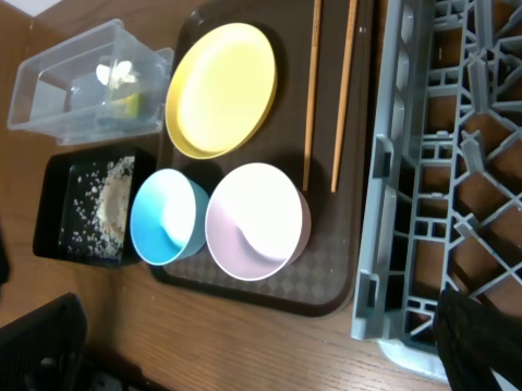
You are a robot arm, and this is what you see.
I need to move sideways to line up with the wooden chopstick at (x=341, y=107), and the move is 90 millimetres right.
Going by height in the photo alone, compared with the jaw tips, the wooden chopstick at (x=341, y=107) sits higher.
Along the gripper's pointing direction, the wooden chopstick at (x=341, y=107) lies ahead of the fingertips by 300 millimetres.
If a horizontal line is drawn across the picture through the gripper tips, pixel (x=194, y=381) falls below it.
